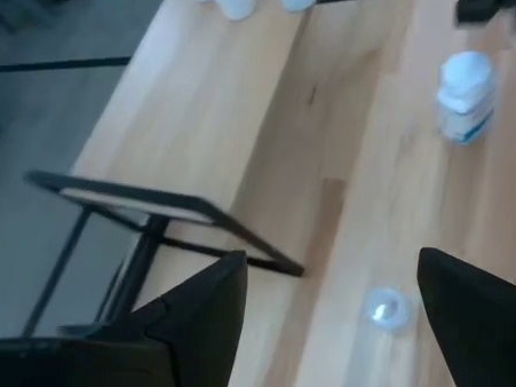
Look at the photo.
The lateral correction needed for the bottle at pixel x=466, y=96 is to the right.
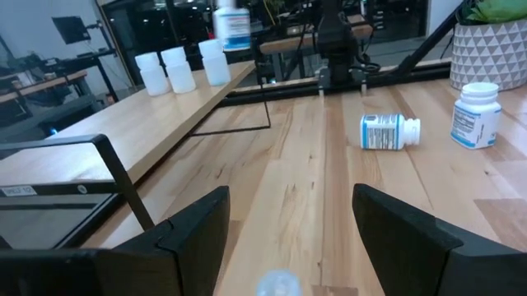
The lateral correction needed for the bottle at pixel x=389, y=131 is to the right.
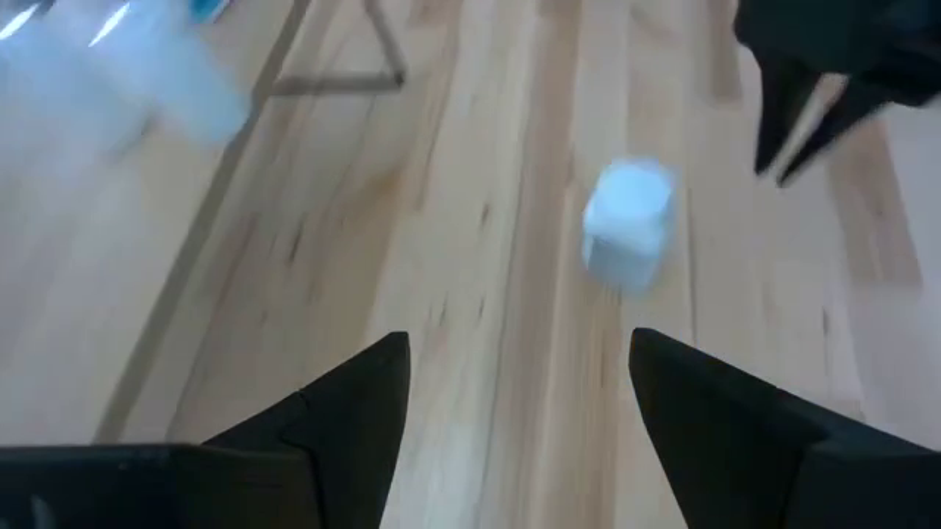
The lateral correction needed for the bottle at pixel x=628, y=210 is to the right.
